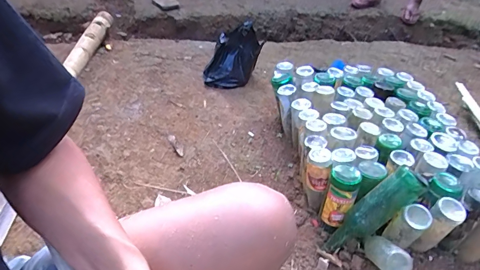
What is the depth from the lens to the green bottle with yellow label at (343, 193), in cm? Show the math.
Edges: (347, 164), (329, 229)
True span parallel to the image plane: about 15.7 cm
Span in pixels = sqrt((347 - 329)^2 + (229 - 164)^2) = 67 px
Focal length: about 350 px
Depth = focal length * true span / span in pixels = 350 * 15.7 / 67 = 82.0 cm
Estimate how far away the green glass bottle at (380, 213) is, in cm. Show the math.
Edges: (322, 249), (418, 174)
True span parallel to the image plane: about 27.8 cm
Span in pixels = sqrt((418 - 322)^2 + (249 - 174)^2) = 122 px
Depth = focal length * true span / span in pixels = 350 * 27.8 / 122 = 79.8 cm
